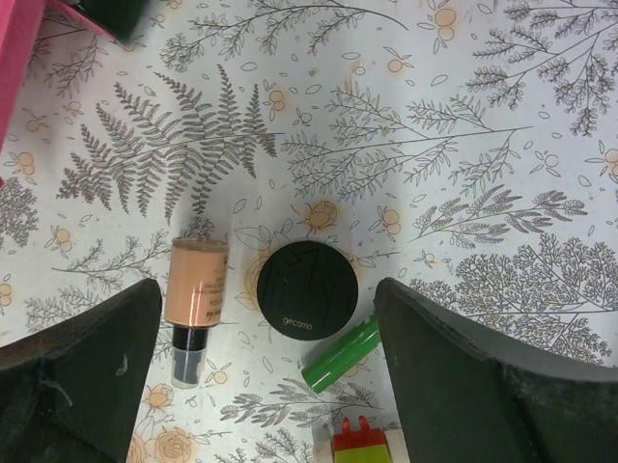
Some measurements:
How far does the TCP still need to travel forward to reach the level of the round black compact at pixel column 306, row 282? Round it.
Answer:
about 6 centimeters
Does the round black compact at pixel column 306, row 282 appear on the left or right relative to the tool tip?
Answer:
right
